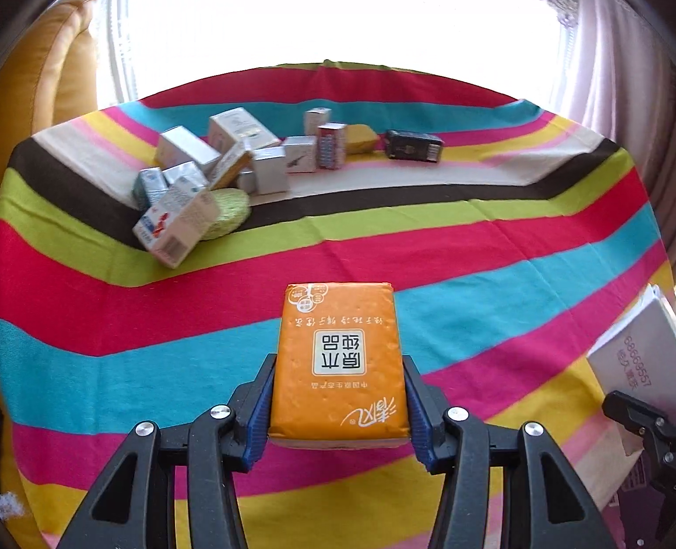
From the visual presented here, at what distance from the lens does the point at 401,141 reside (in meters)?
0.353

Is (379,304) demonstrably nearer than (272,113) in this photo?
Yes

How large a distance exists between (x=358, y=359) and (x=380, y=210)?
19.5cm

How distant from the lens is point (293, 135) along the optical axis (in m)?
0.380

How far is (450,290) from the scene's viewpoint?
0.190 m

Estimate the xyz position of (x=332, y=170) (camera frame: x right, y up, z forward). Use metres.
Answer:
(-0.007, 0.135, 0.334)

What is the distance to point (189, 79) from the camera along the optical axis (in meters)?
0.337

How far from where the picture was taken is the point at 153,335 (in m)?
0.158

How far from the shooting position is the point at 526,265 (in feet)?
0.703

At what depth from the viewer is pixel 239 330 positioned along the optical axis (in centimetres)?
16.6

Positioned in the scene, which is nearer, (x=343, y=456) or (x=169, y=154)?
(x=343, y=456)

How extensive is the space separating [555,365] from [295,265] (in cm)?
21.2

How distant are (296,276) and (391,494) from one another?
15.6 centimetres

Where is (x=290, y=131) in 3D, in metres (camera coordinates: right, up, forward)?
(-0.073, 0.223, 0.376)

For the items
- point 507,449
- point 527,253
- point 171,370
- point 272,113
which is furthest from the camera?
point 272,113

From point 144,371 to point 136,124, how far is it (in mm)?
330

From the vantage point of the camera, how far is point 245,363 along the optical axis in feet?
0.491

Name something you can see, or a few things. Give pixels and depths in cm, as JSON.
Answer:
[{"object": "orange tissue pack", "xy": [338, 359], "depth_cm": 10.0}]
